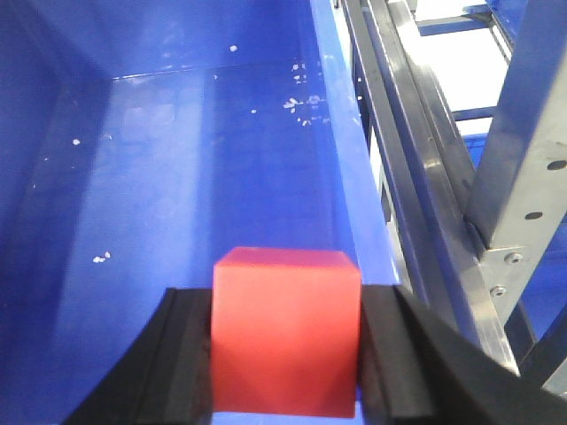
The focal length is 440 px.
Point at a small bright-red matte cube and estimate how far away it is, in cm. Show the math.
Location: (285, 341)
Opposite edges: (211, 328), (358, 335)
Apparent span = √((358 − 211)² + (335 − 328)²) = 147 px
Actual span ≈ 3.3 cm
Depth = focal length × actual span / apparent span = 440 × 3.3 / 147 = 9.9 cm
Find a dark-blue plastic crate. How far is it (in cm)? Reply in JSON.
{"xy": [176, 158], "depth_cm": 48.1}
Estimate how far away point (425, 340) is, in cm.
8.6
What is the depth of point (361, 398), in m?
0.100
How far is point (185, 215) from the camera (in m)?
0.435
